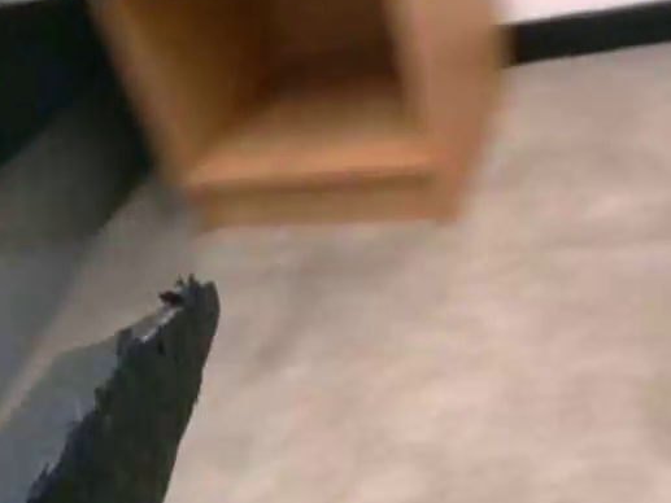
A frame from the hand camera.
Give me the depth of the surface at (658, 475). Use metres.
0.459 m
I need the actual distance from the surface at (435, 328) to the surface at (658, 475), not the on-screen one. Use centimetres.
25.7 cm
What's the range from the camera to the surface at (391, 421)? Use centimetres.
59.4 cm
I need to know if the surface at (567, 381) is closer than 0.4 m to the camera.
no
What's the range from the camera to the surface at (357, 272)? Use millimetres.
766 mm
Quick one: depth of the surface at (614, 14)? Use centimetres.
88.0 cm
